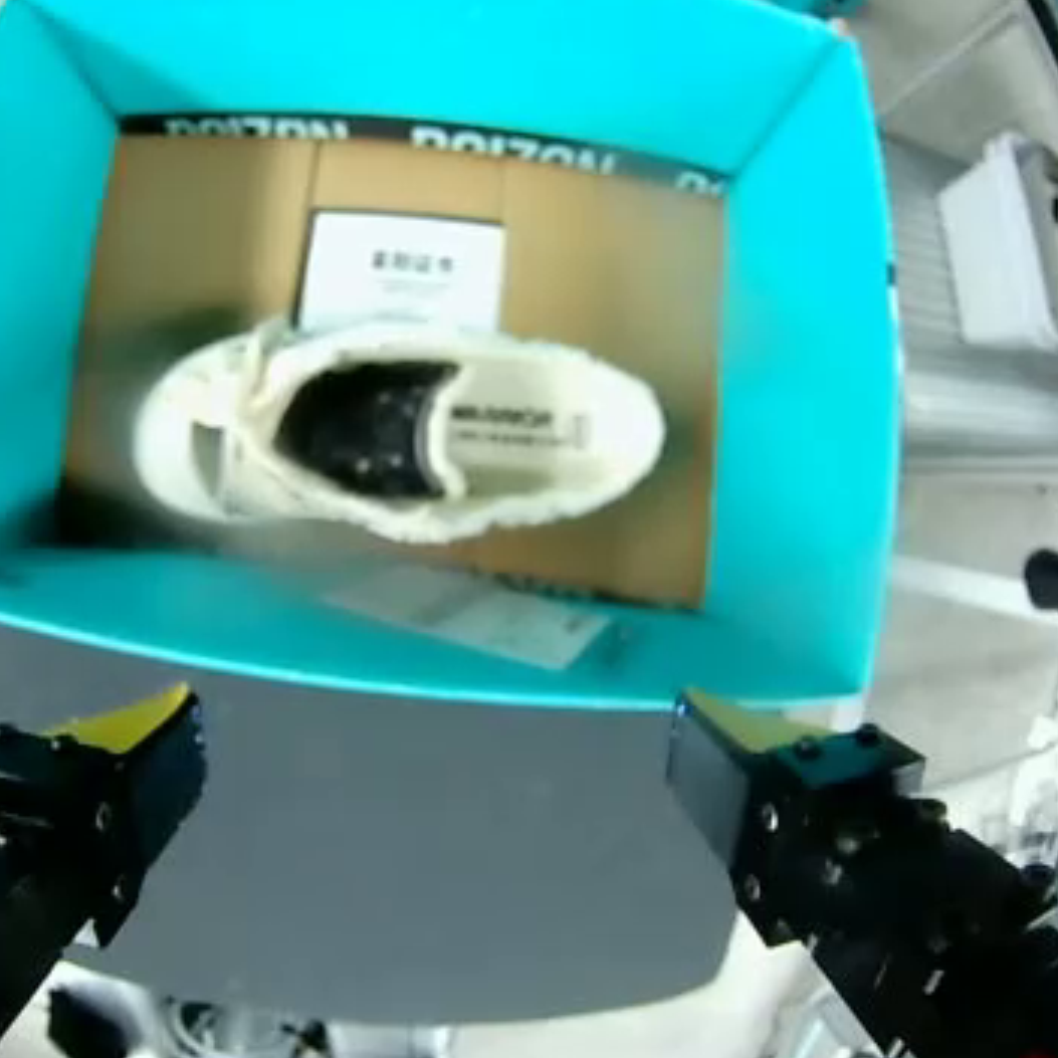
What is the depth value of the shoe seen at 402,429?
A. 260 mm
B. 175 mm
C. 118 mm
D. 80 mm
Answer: A
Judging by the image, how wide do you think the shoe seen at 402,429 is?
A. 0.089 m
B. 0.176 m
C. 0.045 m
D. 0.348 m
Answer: A
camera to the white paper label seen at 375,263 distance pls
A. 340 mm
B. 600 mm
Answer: A
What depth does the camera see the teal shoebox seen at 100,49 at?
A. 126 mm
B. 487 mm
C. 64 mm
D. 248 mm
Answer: D
